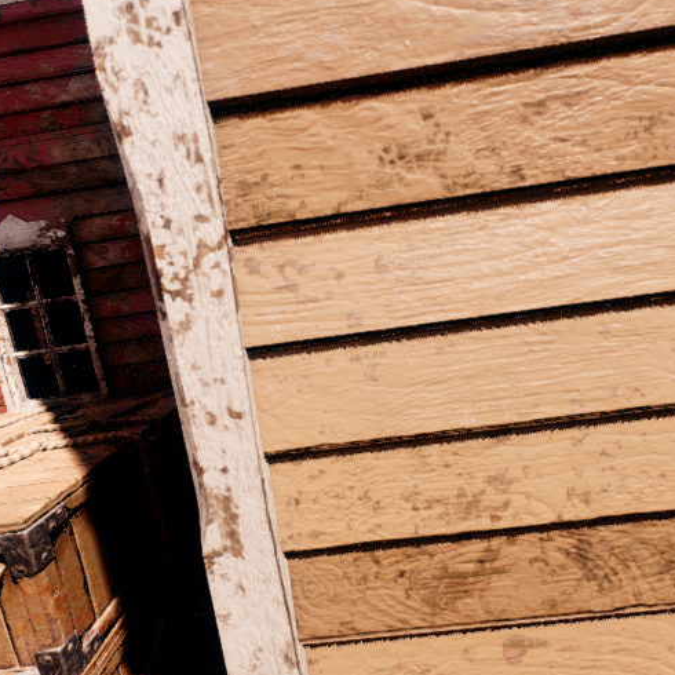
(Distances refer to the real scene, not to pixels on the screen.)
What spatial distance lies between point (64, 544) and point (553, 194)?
2.51 m

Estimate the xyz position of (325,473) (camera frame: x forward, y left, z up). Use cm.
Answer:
(88, 2, -27)

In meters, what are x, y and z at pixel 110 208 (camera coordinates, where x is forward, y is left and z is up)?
(3.76, 1.86, 1.06)

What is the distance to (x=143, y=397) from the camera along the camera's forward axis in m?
3.87

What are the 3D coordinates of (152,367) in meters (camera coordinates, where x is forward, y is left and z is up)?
(3.97, 1.62, -0.26)

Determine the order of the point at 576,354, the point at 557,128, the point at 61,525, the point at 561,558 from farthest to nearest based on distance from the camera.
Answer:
1. the point at 61,525
2. the point at 561,558
3. the point at 576,354
4. the point at 557,128

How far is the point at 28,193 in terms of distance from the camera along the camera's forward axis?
3.80 m

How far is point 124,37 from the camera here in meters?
0.75

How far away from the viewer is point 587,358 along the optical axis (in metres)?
0.80

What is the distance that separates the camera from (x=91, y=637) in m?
2.20

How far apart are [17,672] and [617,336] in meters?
2.79

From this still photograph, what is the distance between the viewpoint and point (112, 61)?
0.76 m

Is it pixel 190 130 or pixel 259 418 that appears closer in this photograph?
pixel 190 130

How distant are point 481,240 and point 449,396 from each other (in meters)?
0.29

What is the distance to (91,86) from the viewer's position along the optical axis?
3.63 metres

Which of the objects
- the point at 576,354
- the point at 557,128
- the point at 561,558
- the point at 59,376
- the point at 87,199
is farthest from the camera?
the point at 59,376

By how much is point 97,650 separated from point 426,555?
2202 mm

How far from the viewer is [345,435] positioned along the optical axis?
0.85 m

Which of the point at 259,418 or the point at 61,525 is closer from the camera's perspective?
the point at 259,418

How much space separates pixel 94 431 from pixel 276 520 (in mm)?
2635

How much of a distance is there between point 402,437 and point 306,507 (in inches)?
9.7

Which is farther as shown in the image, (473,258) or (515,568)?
(515,568)

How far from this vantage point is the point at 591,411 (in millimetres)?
801
